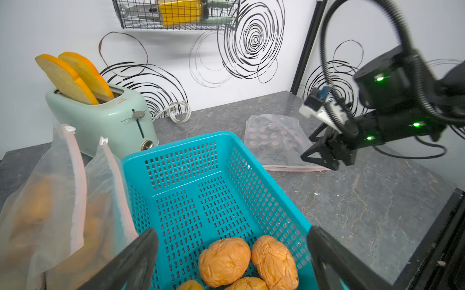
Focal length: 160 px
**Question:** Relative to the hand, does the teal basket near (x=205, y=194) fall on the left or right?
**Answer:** Left

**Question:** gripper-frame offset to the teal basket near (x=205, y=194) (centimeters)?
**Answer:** Left by 6.1 centimetres; down by 19.0 centimetres; forward by 24.1 centimetres

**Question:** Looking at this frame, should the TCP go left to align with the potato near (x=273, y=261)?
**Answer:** No

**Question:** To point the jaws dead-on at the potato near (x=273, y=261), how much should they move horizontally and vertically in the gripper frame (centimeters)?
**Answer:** Right by 6.6 centimetres; down by 17.4 centimetres

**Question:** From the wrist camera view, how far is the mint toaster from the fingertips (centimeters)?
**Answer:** 37.2 centimetres

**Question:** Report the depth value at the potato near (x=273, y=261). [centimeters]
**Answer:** 25.1 centimetres

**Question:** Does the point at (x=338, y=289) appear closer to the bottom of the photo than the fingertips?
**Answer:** Yes

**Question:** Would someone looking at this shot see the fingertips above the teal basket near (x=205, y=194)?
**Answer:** No

